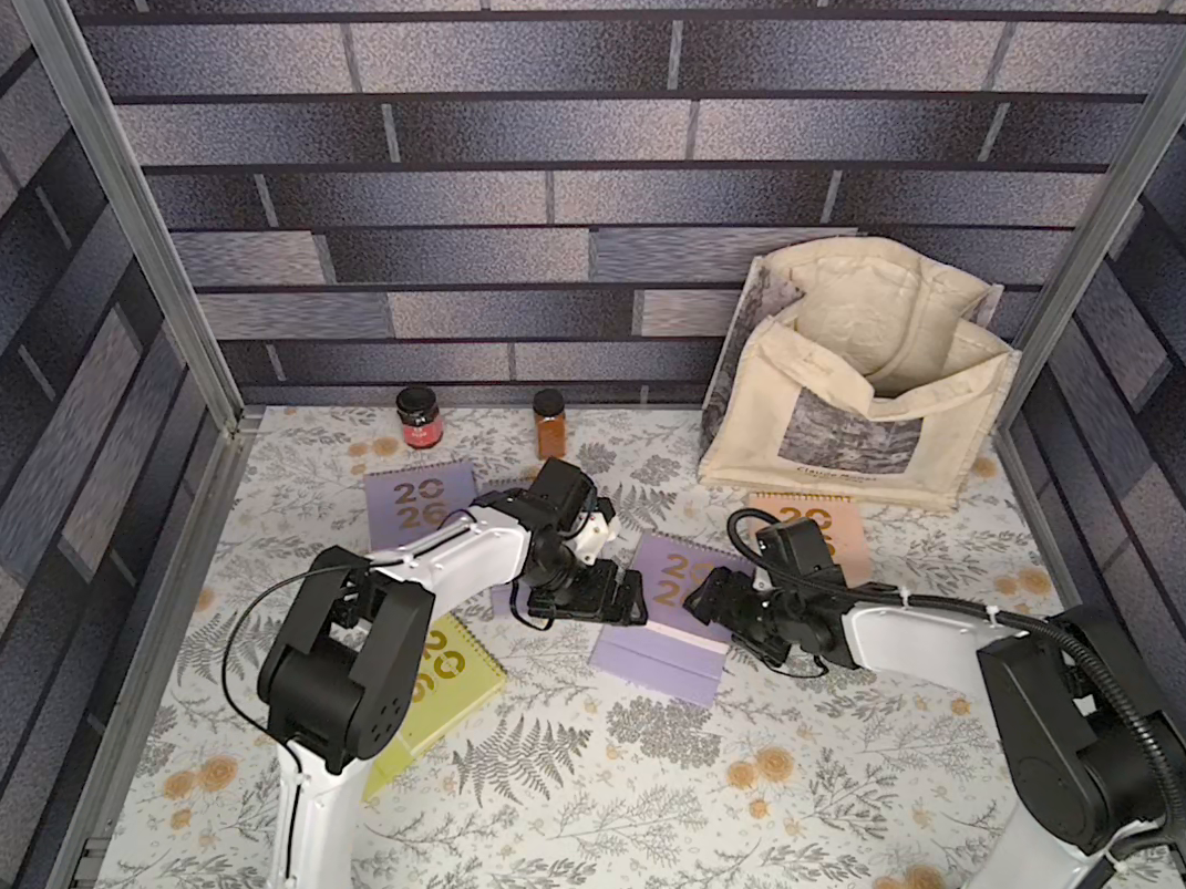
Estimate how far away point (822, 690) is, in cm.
94.8
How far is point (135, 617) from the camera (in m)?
1.022
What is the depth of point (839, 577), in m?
0.785
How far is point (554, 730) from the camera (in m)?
0.915
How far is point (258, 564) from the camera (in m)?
1.054
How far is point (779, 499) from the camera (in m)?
1.117
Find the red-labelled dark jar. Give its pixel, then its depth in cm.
(420, 417), 113.0 cm
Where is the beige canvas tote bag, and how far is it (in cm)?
(876, 369), 112.2 cm
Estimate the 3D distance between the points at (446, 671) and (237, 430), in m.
0.564
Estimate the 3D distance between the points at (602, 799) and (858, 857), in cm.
27.0
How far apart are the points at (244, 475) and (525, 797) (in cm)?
62.2
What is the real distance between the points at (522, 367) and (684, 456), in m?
0.281
